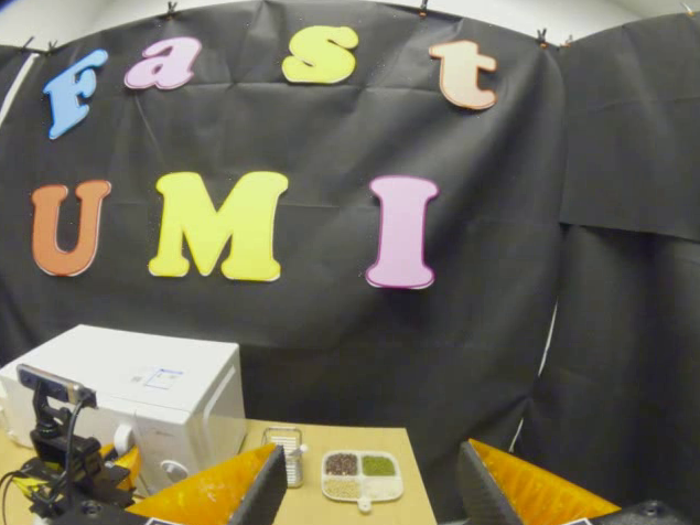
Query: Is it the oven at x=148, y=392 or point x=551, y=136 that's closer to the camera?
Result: The oven at x=148, y=392, by the look of it.
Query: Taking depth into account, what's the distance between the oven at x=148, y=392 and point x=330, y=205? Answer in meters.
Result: Roughly 0.634 meters.
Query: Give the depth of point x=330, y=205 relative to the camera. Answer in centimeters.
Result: 87.8 centimeters from the camera.
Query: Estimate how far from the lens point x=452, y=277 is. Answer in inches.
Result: Depth: 34.6 inches.
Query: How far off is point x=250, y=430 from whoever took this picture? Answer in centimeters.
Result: Roughly 73.0 centimeters.
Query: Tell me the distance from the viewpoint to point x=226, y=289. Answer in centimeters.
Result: Close to 87.0 centimeters.
